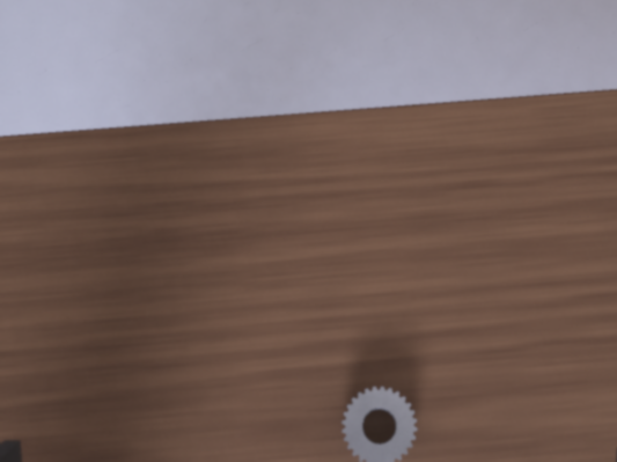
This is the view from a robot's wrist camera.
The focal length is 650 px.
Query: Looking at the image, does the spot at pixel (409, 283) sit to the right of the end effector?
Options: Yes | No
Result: Yes
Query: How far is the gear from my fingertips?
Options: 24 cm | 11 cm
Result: 11 cm
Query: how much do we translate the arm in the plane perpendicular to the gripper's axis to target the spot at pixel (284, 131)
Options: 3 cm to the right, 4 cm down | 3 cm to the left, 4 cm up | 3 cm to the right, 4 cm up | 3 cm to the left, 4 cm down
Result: 3 cm to the left, 4 cm up
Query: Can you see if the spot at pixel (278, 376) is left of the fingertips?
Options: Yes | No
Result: Yes
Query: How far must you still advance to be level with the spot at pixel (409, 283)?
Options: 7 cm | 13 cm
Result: 13 cm
